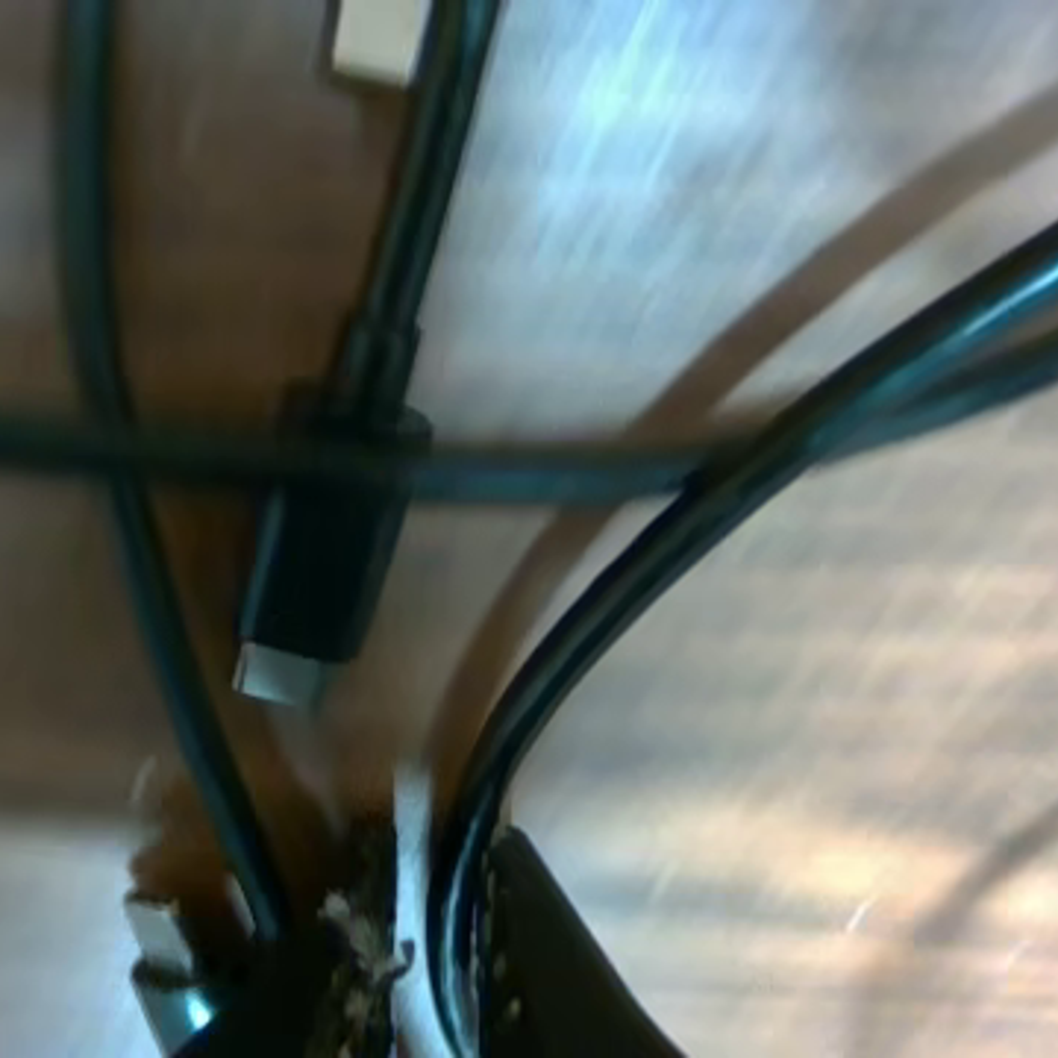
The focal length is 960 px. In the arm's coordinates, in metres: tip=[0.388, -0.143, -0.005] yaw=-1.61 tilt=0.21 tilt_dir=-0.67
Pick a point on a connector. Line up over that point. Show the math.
Connector: pixel (330, 524)
Going straight down, the gripper lands at: (437, 868)
Error right in the picture ≈ -0.009 m
Error up in the picture ≈ 0.037 m
Picture right, in the arm's axes = (cos(yaw), sin(yaw)) = (cos(-1.61), sin(-1.61)) = (-0.039, -0.999)
Picture up, in the arm's axes = (-sin(yaw), cos(yaw)) = (0.999, -0.039)
Move = error right * picture right + error up * picture up = -0.009 * (-0.039, -0.999) + 0.037 * (0.999, -0.039) = (0.037, 0.008) m
Target = tip + move = (0.388, -0.143) + (0.037, 0.008) = (0.425, -0.135) m
Distance to move = sqrt(0.037^2 + 0.008^2) = 0.038 m
Lined up to begin with (within 0.02 m)? 0.038 >= 0.02, so no
